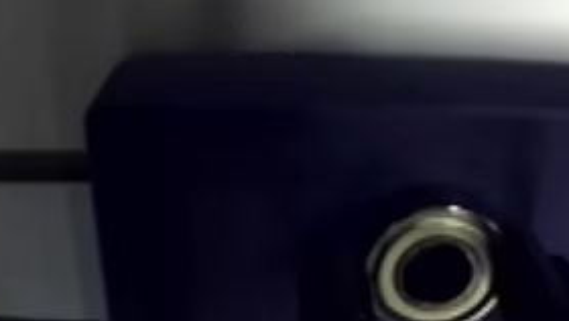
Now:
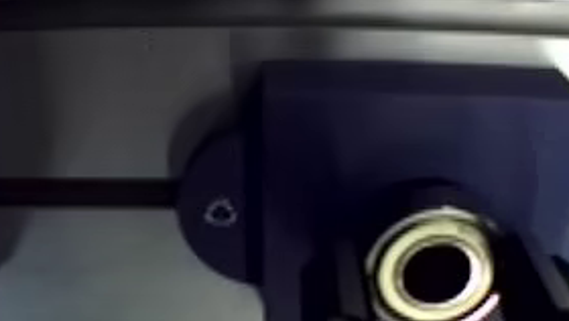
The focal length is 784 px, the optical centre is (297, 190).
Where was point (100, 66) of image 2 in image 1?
out of view
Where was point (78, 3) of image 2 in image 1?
out of view
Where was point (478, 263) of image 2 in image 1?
moved
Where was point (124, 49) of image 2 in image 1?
out of view
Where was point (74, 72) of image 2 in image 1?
out of view
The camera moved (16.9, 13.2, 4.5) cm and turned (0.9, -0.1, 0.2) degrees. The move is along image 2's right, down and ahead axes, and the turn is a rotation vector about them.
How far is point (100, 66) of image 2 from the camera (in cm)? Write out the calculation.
Same point in image 1: out of view, so can't triangulate
Depth by eye ≈ 19.0 cm
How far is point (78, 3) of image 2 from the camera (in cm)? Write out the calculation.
Same point in image 1: out of view, so can't triangulate
Depth by eye ≈ 18.7 cm
